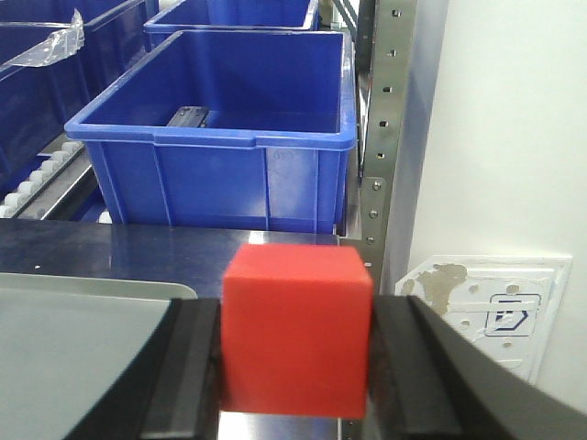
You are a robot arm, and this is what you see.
In this image, the spot at (249, 38) is behind the red block at (295, 321) by roughly 31 inches.
Looking through the camera, the spot at (553, 157) is about 28 inches away.
The distance from the camera to the spot at (149, 233) is 23 inches.
Measured from the camera, the spot at (130, 137) is 21 inches away.
